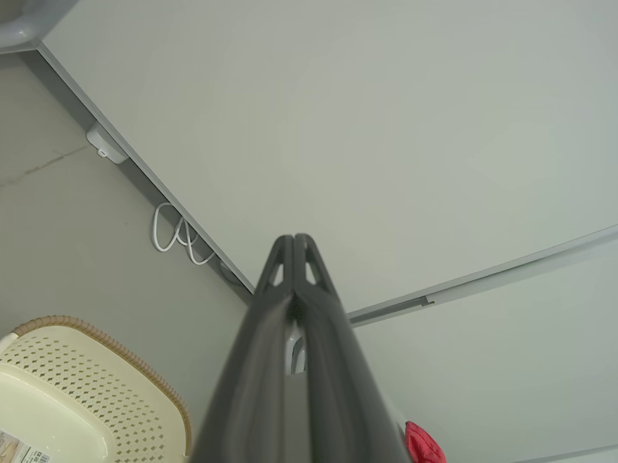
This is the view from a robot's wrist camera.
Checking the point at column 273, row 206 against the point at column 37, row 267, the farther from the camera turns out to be the point at column 273, row 206.
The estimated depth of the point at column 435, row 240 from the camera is 0.787 metres.
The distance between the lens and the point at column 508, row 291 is 0.867 metres.
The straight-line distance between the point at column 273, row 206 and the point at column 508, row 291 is 0.677 metres.
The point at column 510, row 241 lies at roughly 0.777 metres from the camera.
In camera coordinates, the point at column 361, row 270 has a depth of 0.855 metres.
